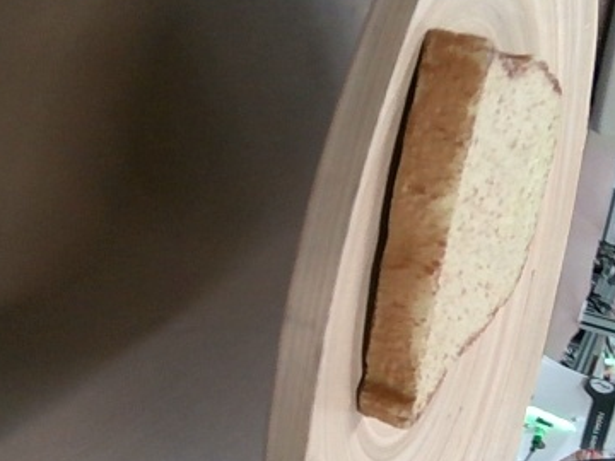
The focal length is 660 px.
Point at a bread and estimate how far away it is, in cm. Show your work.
Location: (480, 132)
Edges: (409, 425), (500, 51)
Span in the image = sqrt((500 - 409)^2 + (425 - 51)^2) = 385 px
True span: about 9.2 cm
Depth = focal length * true span / span in the image = 660 * 9.2 / 385 = 15.8 cm
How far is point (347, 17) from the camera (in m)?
0.29
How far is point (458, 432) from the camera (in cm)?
27.3
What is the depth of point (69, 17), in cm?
16.9
